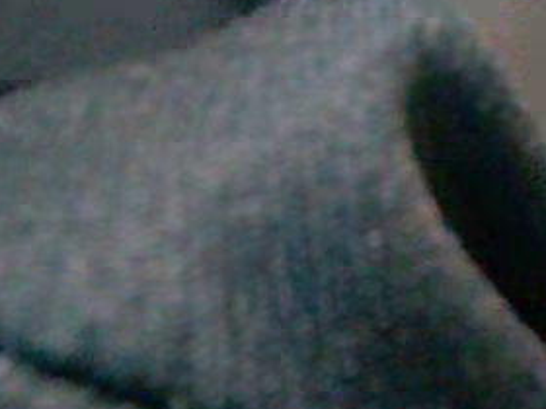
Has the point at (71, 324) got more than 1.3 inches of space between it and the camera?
yep
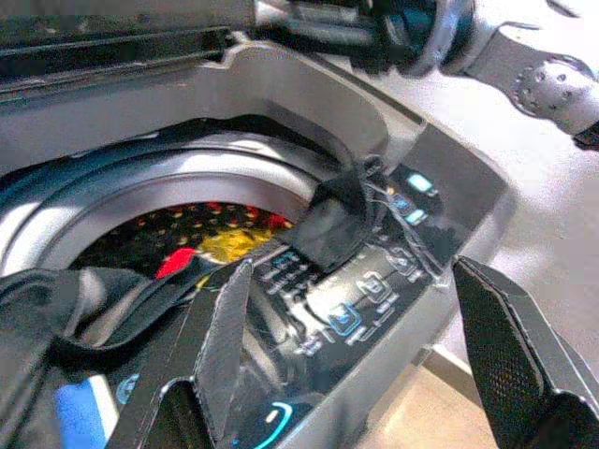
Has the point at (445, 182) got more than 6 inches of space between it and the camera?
yep
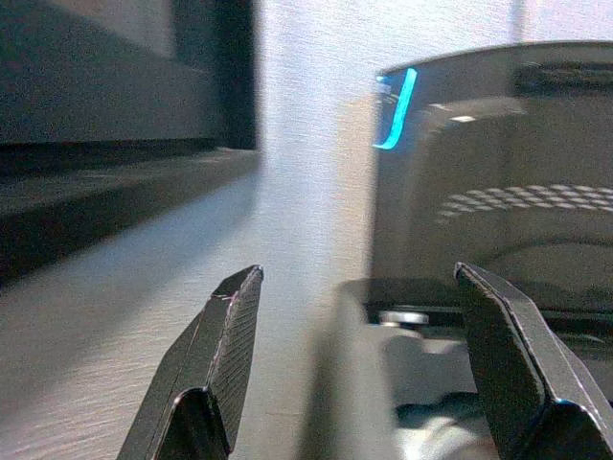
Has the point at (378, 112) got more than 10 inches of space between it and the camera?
yep
